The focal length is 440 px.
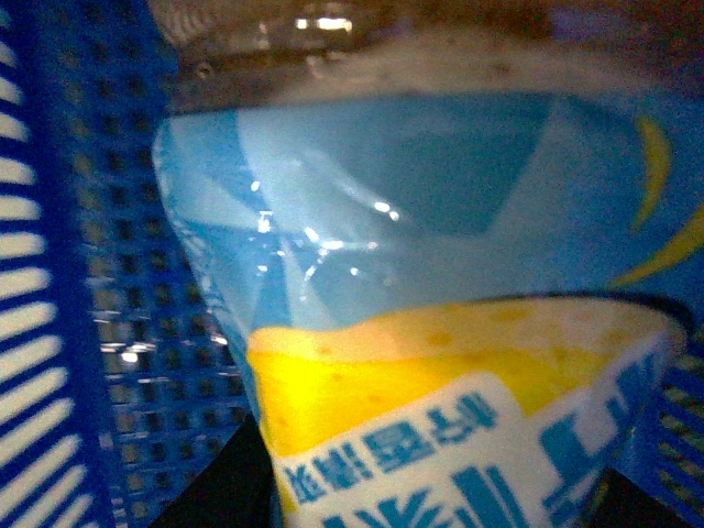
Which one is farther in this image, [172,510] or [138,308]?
[138,308]

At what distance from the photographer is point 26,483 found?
15.6 centimetres

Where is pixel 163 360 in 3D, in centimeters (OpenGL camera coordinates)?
(-8.2, -3.9, -18.8)

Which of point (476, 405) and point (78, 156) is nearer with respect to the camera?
point (476, 405)

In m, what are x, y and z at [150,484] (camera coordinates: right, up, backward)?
(-0.090, -0.096, -0.193)

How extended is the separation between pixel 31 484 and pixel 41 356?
4.5cm

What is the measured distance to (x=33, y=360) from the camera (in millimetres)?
164

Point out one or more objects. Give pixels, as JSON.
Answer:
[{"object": "basket", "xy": [66, 274]}, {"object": "drink", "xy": [417, 274]}]

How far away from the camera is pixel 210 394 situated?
0.629ft

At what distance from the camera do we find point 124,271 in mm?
181

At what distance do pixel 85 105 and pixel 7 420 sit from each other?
0.120 m

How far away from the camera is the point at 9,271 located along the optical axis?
0.514 ft

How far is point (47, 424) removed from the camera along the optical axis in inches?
6.58

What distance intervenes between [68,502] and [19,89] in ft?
0.520

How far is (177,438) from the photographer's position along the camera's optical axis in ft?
0.632

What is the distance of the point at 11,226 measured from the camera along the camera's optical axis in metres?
0.157

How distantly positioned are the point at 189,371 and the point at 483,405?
0.154 meters
